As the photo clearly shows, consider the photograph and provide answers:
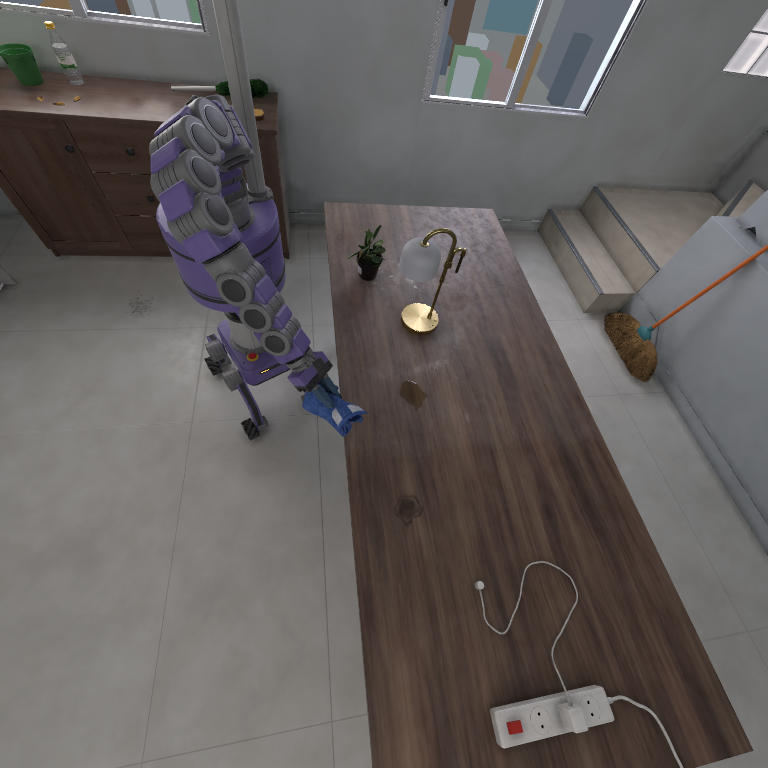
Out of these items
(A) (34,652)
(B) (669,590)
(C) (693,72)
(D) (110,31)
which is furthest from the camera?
(C) (693,72)

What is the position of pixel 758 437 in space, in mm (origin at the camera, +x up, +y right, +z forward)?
(-265, 1858, 1801)

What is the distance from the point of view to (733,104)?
2380mm

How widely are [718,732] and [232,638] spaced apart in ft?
4.635

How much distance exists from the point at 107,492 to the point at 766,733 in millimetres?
2809

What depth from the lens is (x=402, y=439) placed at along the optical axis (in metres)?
1.040

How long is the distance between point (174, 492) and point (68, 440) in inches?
22.14

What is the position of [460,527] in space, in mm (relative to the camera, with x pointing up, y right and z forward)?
(-368, 196, 930)

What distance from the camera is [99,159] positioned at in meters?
1.782

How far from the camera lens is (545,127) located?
2.341m

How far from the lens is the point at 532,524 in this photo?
958 millimetres

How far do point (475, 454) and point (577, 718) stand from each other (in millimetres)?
570

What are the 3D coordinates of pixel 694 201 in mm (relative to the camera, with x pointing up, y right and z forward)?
(1422, 2420, 2827)

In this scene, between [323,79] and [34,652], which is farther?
[323,79]

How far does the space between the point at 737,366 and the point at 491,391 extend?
1.644 meters

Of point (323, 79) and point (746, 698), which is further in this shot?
point (323, 79)

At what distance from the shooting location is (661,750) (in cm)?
74.6

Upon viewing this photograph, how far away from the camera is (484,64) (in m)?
8.672

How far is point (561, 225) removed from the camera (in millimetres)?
2758

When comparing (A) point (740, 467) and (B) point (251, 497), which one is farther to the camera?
(A) point (740, 467)

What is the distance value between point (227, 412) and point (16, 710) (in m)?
1.190

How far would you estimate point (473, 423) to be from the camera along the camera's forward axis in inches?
43.21

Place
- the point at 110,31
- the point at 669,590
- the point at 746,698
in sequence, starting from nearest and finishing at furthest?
the point at 669,590 → the point at 746,698 → the point at 110,31
